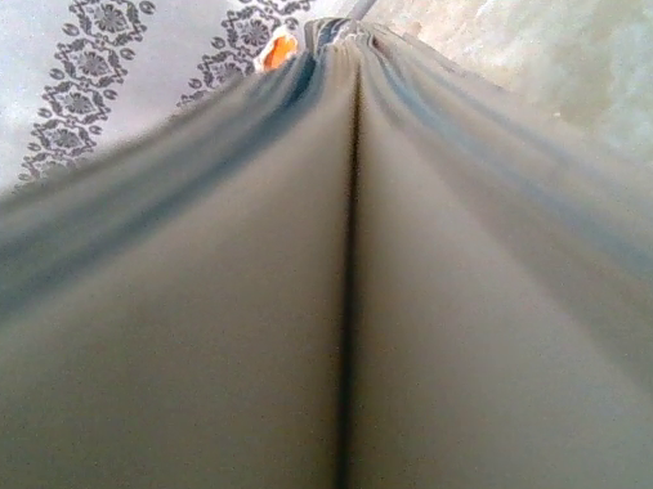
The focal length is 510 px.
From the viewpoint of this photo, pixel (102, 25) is 52.0 cm away.
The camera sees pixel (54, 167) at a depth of 65.9 cm.
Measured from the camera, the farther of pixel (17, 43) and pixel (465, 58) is pixel (17, 43).
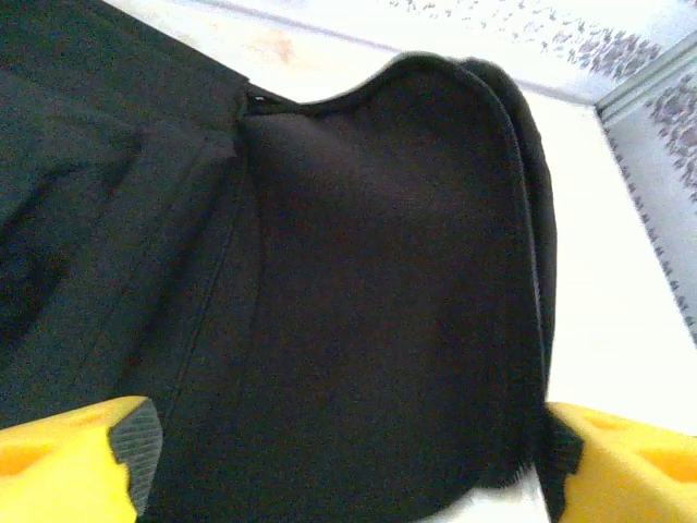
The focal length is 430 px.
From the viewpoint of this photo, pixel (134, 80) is 26.1 cm away.
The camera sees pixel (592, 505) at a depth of 7.4 cm.
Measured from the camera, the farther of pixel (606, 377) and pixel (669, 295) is pixel (669, 295).
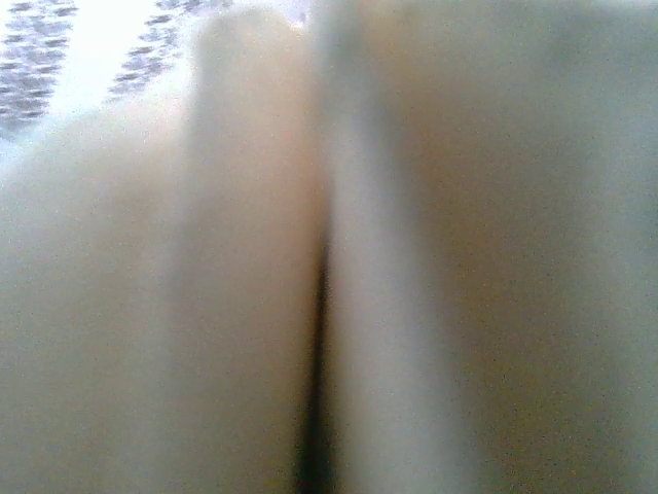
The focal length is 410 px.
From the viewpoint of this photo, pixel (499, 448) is 8.7 cm away.
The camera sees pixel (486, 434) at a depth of 8.8 cm.
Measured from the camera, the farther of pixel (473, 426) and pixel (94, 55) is pixel (94, 55).
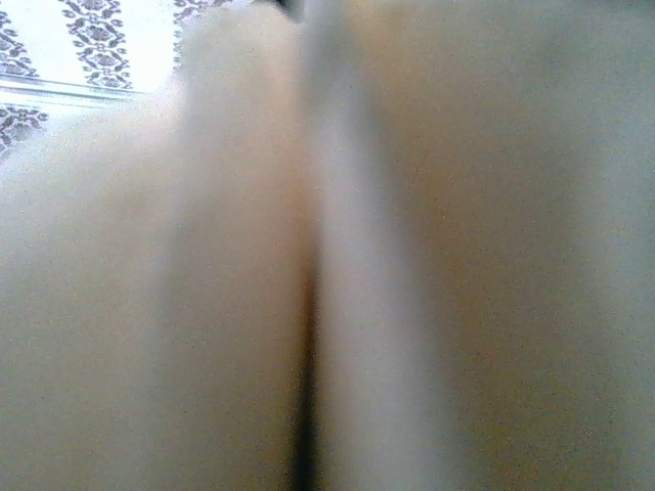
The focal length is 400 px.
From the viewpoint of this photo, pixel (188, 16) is 53.2 cm away.
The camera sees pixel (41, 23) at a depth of 53.0 cm.
